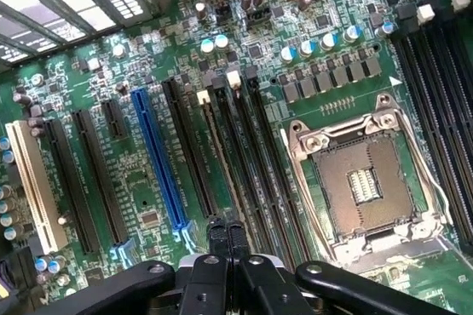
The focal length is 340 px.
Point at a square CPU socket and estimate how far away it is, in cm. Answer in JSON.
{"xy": [366, 191], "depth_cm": 20.6}
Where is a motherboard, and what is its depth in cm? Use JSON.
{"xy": [265, 106], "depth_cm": 21.2}
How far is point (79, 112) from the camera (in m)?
0.21
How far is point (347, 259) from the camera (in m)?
0.20
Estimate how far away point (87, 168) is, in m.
0.22
